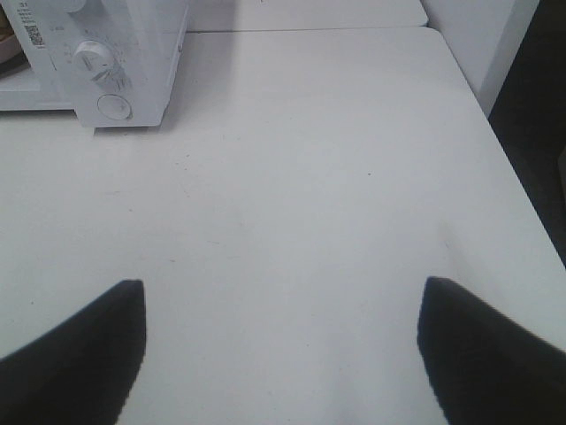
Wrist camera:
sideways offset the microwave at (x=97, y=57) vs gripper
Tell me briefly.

Looks like 17.4cm to the left.

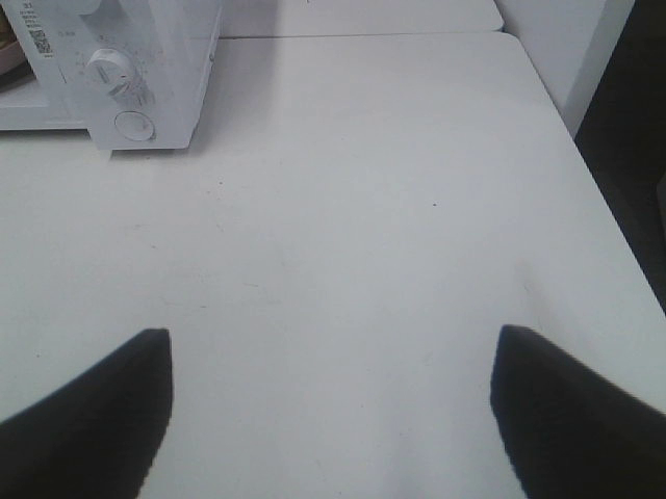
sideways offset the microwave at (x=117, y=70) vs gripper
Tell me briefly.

Looks like 17.3cm to the left.

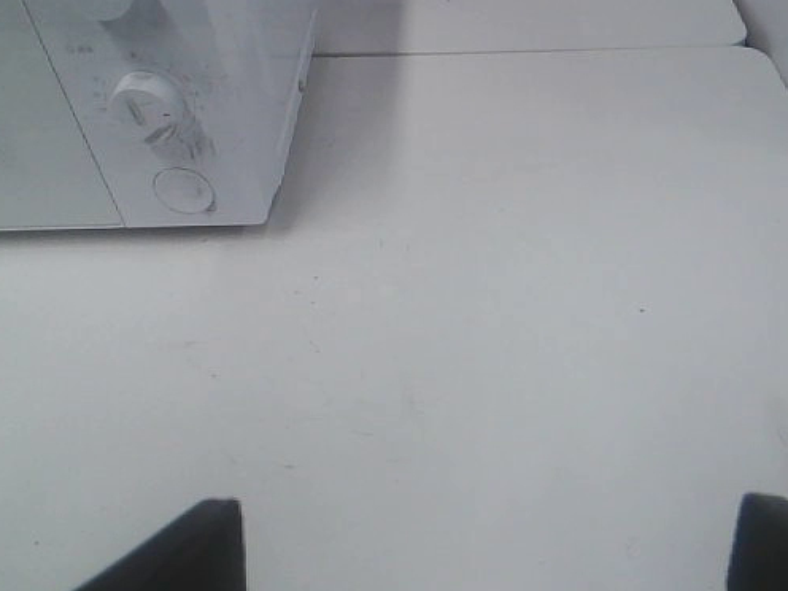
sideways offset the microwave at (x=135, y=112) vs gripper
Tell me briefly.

Looks like 18.5cm to the left.

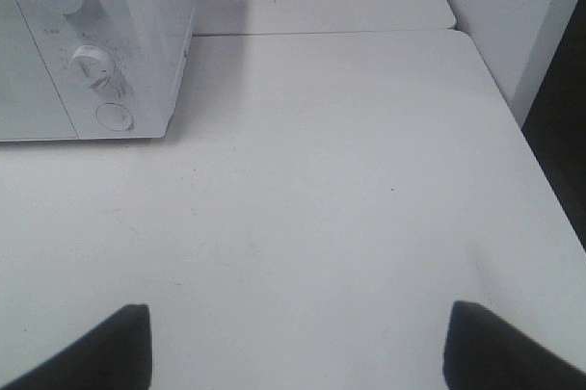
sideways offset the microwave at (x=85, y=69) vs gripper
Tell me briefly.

Looks like 18.5cm to the left.

